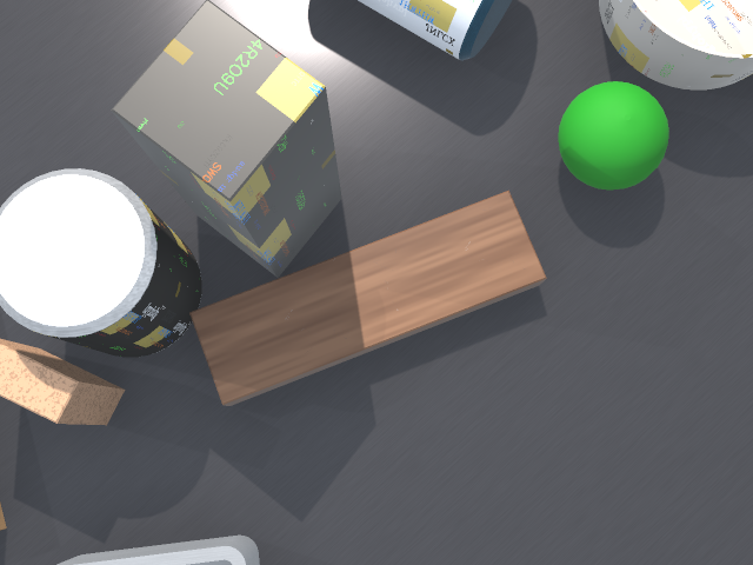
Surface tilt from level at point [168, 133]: 0 degrees
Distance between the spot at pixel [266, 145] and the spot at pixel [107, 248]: 95 millimeters
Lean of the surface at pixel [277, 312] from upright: 90 degrees
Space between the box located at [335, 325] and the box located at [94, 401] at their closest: 49 millimeters
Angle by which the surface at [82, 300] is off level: 0 degrees
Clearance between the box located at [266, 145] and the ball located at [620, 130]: 119 millimeters
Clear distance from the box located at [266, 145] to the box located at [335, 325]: 5 millimeters
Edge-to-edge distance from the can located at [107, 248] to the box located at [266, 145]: 16 millimeters
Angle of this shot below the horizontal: 80 degrees
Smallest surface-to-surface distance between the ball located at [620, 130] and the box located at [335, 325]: 33 millimeters
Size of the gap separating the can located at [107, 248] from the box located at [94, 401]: 13 millimeters
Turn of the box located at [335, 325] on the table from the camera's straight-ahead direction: 68 degrees
